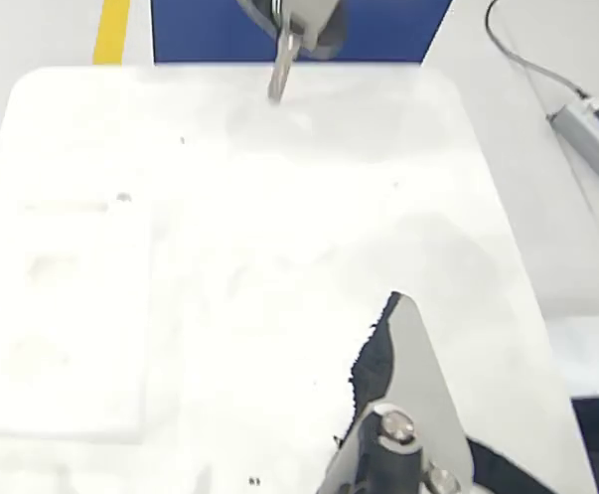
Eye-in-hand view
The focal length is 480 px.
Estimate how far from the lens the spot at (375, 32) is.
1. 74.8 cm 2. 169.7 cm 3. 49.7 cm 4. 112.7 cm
1
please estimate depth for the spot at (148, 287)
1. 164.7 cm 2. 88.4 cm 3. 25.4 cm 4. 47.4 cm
4
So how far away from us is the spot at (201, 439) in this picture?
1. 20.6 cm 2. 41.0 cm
2
